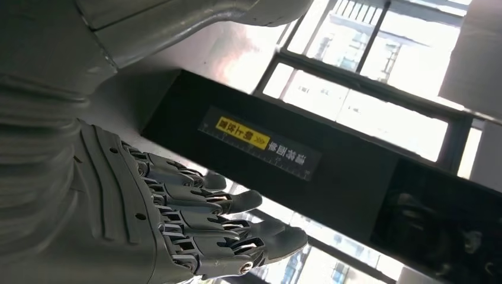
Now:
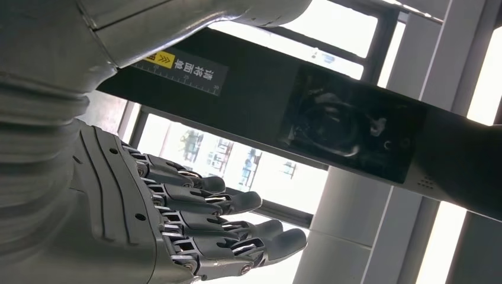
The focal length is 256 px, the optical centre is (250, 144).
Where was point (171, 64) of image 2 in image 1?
[265, 146]
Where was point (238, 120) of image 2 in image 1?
[327, 209]
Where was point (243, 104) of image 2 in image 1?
[334, 192]
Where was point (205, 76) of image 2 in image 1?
[296, 160]
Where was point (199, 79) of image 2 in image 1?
[291, 163]
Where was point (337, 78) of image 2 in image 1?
[442, 175]
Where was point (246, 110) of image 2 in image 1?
[337, 199]
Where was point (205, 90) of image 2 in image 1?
[295, 174]
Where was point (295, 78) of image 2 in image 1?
[392, 170]
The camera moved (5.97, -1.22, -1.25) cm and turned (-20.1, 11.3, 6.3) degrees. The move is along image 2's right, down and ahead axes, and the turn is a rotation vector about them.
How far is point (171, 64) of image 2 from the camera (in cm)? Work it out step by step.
In image 1: (265, 146)
Lens distortion: small
Without the rotation = (265, 146) rotated by (20.1, -11.3, -6.3) degrees = (208, 53)
Parallax in x = 208 − 171 = 37 px
Pixels from centre = 208 − 250 = -42 px
Depth = (focal length × move right − pixels from centre × move ahead) / parallax = (256 × 5.97 − (-42) × (-1.25)) / 37 = (1528.32 − 52.5) / 37 = 1475.82 / 37 = 39.9 cm
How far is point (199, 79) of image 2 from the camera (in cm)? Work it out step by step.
In image 1: (291, 163)
Lens distortion: small
Without the rotation = (291, 163) rotated by (20.1, -11.3, -6.3) degrees = (237, 70)
Parallax in x = 237 − 199 = 38 px
Pixels from centre = 237 − 250 = -13 px
Depth = (focal length × move right − pixels from centre × move ahead) / parallax = (256 × 5.97 − (-13) × (-1.25)) / 38 = (1528.32 − 16.25) / 38 = 1512.07 / 38 = 39.8 cm
